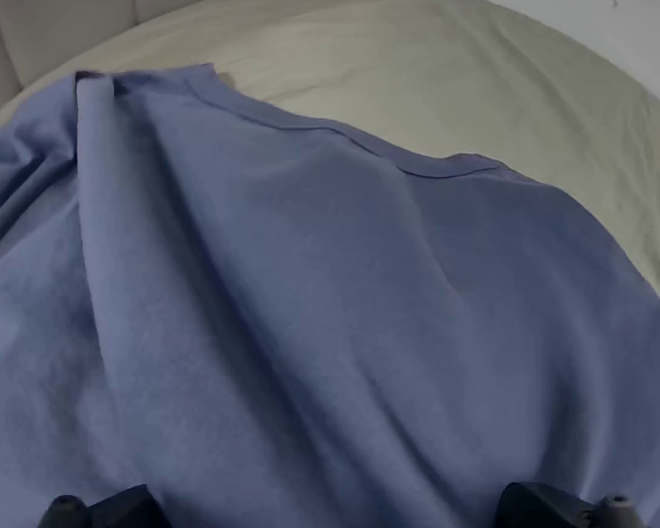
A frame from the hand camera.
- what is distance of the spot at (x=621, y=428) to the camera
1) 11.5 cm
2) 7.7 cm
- 1) 11.5 cm
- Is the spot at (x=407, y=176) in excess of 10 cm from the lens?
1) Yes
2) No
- 1) Yes
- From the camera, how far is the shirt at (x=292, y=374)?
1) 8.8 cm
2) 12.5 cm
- 2) 12.5 cm
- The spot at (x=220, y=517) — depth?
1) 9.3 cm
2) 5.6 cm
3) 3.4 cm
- 1) 9.3 cm
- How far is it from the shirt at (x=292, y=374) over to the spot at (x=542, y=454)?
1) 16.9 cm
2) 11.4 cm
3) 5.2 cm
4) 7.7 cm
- 2) 11.4 cm
